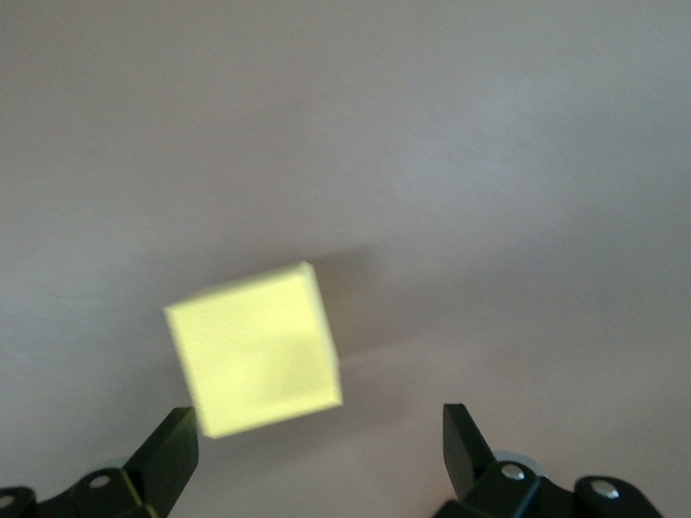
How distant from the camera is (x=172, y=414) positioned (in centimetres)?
13.9

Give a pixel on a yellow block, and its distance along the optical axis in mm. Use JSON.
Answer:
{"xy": [254, 348], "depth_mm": 180}

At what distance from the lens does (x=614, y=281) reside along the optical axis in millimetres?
252

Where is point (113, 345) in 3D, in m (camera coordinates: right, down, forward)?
(-0.135, 0.049, 0.240)

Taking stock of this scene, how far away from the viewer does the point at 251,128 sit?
0.773 feet

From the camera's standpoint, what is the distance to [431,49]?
23.7cm

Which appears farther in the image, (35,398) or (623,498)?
(35,398)

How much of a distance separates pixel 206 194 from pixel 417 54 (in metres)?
0.14

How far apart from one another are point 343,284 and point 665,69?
22.9cm

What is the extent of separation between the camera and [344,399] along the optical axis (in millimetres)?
249

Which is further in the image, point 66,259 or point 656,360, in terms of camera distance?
point 656,360

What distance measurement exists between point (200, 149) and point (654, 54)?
27.1 cm

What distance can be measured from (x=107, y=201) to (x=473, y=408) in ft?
0.81

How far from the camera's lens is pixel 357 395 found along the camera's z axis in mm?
249

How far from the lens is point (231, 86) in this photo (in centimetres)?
23.3

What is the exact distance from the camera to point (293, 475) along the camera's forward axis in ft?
0.82

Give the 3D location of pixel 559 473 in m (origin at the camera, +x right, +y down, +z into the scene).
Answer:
(0.132, 0.133, 0.259)
